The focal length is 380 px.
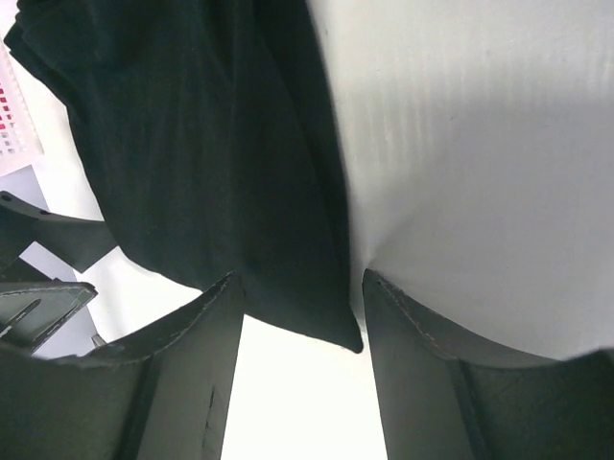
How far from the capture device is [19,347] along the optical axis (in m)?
0.273

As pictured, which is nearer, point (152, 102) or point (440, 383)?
point (440, 383)

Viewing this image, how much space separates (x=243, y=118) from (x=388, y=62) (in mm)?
69

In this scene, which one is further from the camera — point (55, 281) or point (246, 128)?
point (55, 281)

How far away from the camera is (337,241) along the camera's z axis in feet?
0.535

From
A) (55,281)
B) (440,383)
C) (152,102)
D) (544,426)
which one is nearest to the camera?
(544,426)

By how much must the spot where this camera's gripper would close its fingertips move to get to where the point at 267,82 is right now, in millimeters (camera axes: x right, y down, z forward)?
(-15, -79, 2)

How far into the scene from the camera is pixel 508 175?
105 millimetres

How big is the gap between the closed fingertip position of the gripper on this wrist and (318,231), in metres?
0.023

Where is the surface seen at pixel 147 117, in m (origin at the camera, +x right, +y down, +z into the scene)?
(-0.105, -0.076, 0.243)

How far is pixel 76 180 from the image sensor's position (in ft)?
1.484

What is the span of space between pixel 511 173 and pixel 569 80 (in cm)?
2.6

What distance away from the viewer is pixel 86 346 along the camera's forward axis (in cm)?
80.1

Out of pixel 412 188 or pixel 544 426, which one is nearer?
pixel 544 426

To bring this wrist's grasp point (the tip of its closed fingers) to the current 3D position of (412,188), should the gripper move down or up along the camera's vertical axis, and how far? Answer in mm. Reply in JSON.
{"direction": "up", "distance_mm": 33}

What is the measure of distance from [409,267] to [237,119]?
0.096 metres

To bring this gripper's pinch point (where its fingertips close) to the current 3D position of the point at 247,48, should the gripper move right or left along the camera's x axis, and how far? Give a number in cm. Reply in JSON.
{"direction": "left", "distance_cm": 2.2}

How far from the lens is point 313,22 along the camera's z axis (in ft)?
0.424

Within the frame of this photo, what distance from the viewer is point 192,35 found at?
0.172 m

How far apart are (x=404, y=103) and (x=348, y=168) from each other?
3.3 centimetres

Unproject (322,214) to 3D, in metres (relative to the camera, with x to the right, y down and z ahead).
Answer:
(0.006, -0.008, 0.159)

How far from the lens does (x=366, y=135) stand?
132 mm

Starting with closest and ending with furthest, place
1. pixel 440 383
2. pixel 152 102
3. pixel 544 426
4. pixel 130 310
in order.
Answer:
pixel 544 426, pixel 440 383, pixel 152 102, pixel 130 310

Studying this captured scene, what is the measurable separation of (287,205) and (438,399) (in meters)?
0.116

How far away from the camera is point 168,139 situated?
9.14 inches

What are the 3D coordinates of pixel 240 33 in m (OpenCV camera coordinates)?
(-0.026, -0.077, 0.143)

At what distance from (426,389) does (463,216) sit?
65mm
